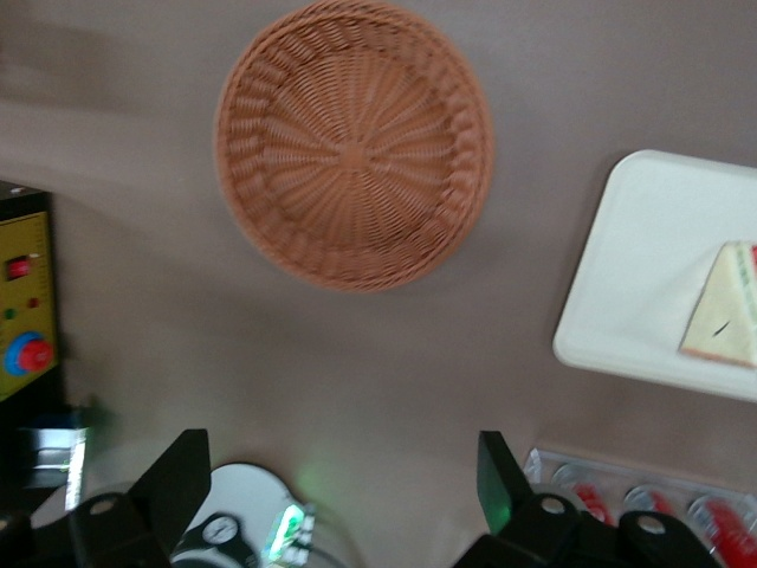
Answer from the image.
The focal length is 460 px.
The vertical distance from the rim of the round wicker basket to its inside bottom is 4.6 cm.
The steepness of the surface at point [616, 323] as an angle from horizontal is 0°.
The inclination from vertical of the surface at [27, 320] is 1°.
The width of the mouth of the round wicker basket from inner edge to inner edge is 27.6 cm.
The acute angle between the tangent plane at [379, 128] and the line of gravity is 87°.
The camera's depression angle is 69°.
